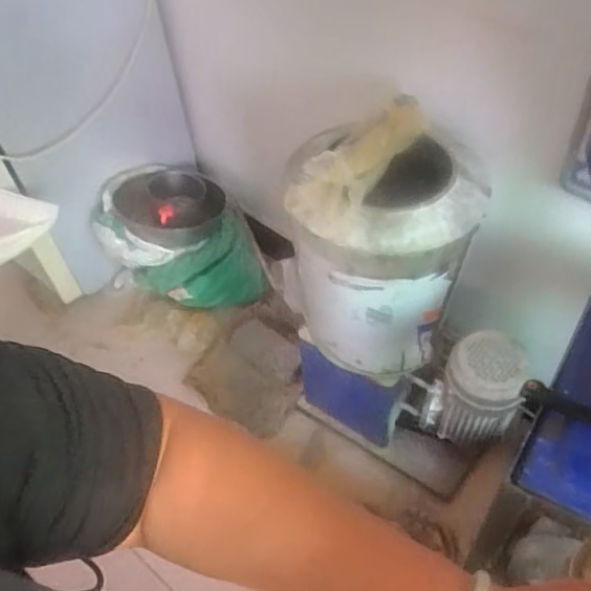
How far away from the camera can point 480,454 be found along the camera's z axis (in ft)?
4.516

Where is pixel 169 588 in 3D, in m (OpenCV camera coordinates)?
(-0.290, 0.678, 1.311)

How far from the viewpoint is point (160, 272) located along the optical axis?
177.1 cm

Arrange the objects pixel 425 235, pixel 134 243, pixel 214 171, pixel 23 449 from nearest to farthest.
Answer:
pixel 23 449 < pixel 425 235 < pixel 134 243 < pixel 214 171

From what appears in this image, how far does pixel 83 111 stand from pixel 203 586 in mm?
1328

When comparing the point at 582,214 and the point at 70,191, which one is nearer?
the point at 582,214

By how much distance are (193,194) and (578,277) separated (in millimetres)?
1239

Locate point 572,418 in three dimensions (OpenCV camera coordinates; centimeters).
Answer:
(38.9, 17.3, 78.0)

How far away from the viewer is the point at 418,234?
965 millimetres

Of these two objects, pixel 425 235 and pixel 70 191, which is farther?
pixel 70 191

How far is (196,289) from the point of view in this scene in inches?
79.01

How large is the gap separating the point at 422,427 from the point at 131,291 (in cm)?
111.4

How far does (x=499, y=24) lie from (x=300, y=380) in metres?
1.035

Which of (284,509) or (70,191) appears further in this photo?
(70,191)

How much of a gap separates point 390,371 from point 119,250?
911 millimetres

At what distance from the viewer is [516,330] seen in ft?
4.374

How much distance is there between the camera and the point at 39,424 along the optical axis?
25.9 cm

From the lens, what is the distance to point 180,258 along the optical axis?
69.14 inches

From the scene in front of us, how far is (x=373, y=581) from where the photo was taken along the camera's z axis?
0.958 feet

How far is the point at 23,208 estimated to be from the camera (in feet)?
5.398

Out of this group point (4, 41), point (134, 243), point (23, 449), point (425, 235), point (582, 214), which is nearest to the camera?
point (23, 449)

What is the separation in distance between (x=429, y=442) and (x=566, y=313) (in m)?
0.467

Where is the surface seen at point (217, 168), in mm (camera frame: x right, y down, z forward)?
(-254, -415, 2087)
